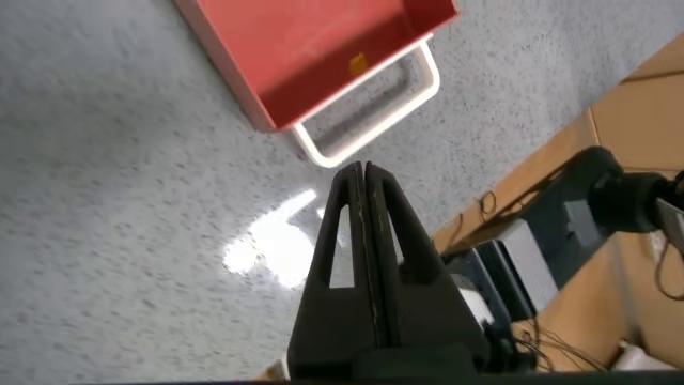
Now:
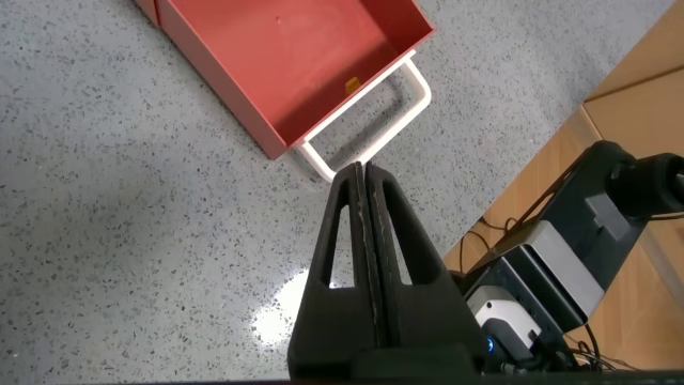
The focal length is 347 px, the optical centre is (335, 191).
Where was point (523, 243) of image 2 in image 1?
[496, 238]
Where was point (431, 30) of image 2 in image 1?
[455, 13]
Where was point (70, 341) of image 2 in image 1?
[27, 297]
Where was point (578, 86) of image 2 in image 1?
[590, 89]
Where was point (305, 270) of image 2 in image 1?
[279, 247]
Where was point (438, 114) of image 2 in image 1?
[442, 102]
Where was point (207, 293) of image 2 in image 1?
[176, 262]
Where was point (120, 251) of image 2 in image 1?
[85, 212]
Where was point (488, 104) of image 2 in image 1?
[496, 97]
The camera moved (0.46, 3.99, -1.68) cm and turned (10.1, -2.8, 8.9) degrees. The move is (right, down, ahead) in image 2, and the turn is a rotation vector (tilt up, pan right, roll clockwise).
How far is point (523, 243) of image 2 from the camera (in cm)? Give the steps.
In image 1: (496, 238)
Lens distortion: small
With the camera's turn undone = (496, 238) rotated by (-10.1, 2.8, -8.9) degrees = (534, 275)
Disparity in y = 275 - 243 = 32 px
Pixels from centre = 275 - 191 = 84 px
Depth = (focal length * move down - pixels from centre * move ahead) / disparity = (347 * 3.99 - 84 * (-1.68)) / 32 = (1384.53 - (-141.12)) / 32 = 1525.65 / 32 = 47.7 cm
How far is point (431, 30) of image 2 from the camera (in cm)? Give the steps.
In image 1: (455, 13)
Lens distortion: small
With the camera's turn undone = (455, 13) rotated by (-10.1, 2.8, -8.9) degrees = (442, 66)
Disparity in y = 66 - 30 = 36 px
Pixels from centre = 66 - 191 = -125 px
Depth = (focal length * move down - pixels from centre * move ahead) / disparity = (347 * 3.99 - (-125) * (-1.68)) / 36 = (1384.53 - 210) / 36 = 1174.53 / 36 = 32.6 cm
